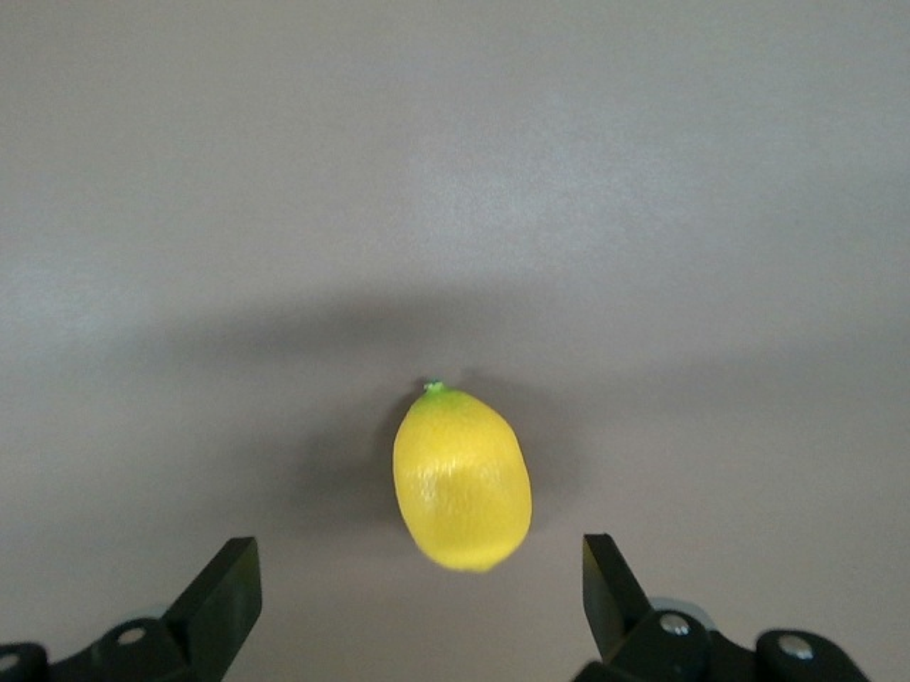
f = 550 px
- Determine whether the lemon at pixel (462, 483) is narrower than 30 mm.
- no
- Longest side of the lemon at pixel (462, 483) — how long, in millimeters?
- ~92 mm
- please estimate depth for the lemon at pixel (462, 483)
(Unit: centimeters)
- ~23.2 cm
